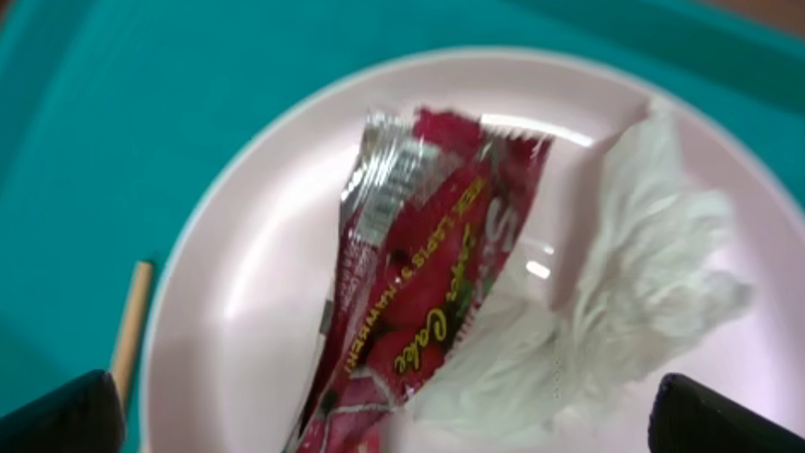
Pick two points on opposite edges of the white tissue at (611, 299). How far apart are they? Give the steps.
Real span ≈ 9.2 cm
Edge pixels: (488, 437), (709, 192)
Span in pixels = sqrt((709 - 488)^2 + (437 - 192)^2) = 330 px
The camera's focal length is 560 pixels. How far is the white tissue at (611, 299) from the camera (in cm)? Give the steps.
Depth = focal length * real span / span in pixels = 560 * 9.2 / 330 = 15.6 cm
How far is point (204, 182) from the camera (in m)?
0.188
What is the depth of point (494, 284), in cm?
16.5
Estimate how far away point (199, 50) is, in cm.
19.5
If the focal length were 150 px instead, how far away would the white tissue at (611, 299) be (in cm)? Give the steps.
Depth = focal length * real span / span in pixels = 150 * 9.2 / 330 = 4.2 cm
